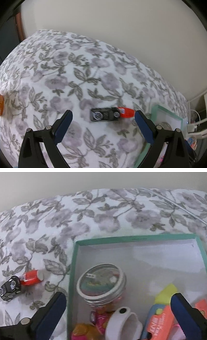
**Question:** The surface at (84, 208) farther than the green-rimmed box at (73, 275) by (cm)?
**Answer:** ~10.8 cm

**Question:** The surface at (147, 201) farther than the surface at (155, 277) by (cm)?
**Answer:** ~9.5 cm

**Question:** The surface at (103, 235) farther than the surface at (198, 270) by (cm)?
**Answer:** ~7.1 cm

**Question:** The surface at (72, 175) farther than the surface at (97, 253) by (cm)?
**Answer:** ~8.7 cm

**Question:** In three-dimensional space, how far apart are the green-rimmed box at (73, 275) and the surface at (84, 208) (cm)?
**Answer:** ~18.6 cm

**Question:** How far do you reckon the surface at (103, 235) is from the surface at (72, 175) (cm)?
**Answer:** ~22.6 cm

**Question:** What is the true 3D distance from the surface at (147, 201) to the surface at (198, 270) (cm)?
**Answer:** ~20.5 cm

